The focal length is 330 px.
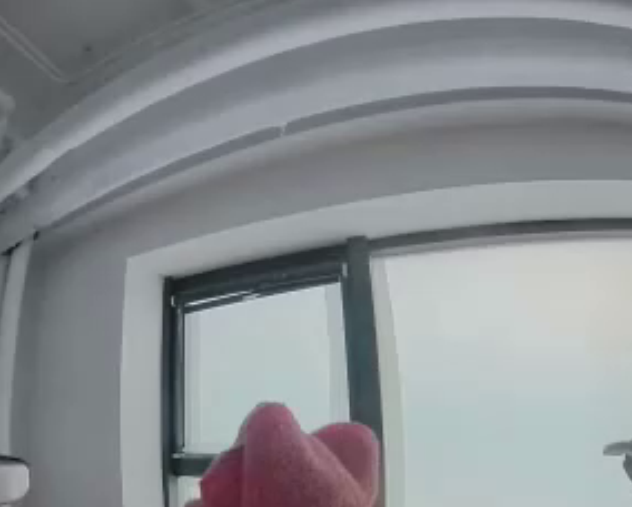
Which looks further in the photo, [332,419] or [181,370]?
[181,370]

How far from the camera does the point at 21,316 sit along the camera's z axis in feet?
4.463

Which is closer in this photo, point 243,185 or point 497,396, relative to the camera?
point 497,396

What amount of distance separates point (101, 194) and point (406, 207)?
1.157 m

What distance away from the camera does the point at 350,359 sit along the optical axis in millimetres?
1208

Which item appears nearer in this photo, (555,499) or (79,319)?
(555,499)

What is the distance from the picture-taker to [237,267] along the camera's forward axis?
5.056 feet

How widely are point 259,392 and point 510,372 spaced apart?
1.011 metres

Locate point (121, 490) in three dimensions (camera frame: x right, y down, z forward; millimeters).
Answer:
(-741, 852, 913)

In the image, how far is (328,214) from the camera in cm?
124.7

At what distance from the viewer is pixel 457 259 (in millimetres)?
1376

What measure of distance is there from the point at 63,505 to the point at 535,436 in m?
2.001

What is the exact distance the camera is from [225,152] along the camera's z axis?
49.89 inches

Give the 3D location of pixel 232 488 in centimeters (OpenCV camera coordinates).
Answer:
(-2.1, 6.1, 7.1)

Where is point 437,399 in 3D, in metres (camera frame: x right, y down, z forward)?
(0.469, 0.515, 1.149)

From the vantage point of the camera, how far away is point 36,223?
1279mm

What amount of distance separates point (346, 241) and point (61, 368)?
1424 mm

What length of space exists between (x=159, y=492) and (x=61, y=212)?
51.57 inches

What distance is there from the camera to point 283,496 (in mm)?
69

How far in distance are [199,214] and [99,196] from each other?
41.9 cm

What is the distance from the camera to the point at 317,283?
1423 millimetres
